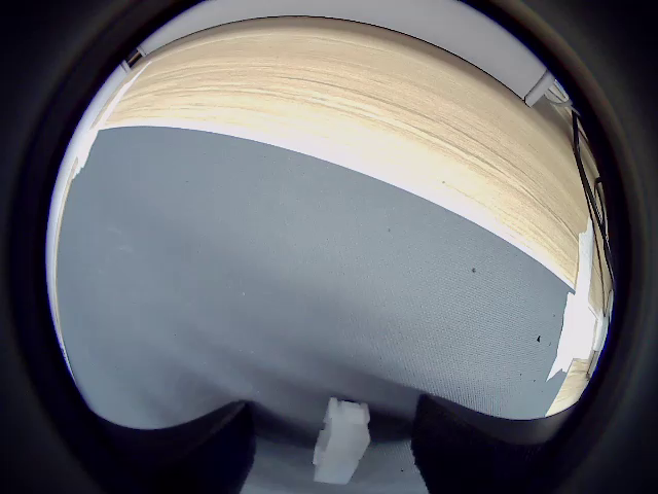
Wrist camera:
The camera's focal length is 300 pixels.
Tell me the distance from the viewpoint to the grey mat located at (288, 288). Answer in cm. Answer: 8.3 centimeters
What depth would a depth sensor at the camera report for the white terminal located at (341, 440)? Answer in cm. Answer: 5.7 centimeters
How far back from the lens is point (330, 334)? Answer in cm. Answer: 8.1 centimeters
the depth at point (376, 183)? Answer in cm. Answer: 8.5 centimeters
